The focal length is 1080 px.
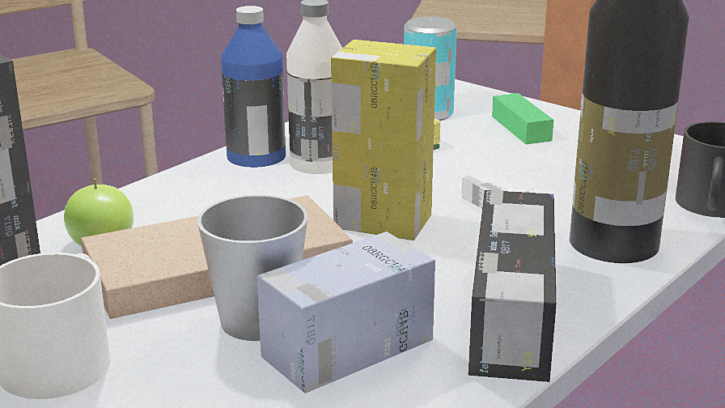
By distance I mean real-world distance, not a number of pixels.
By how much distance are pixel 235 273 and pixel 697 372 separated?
5.132 ft

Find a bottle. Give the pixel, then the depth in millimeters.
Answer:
[311, 90], 1189 millimeters

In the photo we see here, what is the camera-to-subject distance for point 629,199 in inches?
39.62

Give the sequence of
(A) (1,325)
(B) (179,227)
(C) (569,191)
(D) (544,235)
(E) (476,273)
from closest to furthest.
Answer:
(A) (1,325)
(E) (476,273)
(D) (544,235)
(B) (179,227)
(C) (569,191)

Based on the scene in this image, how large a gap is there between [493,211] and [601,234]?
0.413 ft

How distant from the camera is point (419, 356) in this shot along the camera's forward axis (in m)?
0.89

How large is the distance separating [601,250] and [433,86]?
22.8 cm

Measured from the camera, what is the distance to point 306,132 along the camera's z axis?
1.21 m

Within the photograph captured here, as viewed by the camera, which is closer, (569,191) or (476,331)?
(476,331)

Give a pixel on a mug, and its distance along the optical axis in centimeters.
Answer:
(702, 169), 111.3 centimeters

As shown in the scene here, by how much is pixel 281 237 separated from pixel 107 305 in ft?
0.61

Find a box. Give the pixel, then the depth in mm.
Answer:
(514, 287), 846 mm

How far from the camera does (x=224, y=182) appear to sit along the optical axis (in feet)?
3.97

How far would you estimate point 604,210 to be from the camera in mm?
1018

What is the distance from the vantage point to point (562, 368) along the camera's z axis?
87.3 cm

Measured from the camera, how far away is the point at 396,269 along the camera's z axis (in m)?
0.86

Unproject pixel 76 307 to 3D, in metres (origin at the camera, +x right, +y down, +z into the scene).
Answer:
(-0.217, 0.078, 0.819)

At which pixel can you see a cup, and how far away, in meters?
(248, 257), 0.864 meters

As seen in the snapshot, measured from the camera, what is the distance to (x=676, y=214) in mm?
1134

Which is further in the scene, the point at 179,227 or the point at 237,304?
the point at 179,227

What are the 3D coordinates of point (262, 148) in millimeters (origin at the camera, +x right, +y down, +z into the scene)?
(-115, -64, 1241)
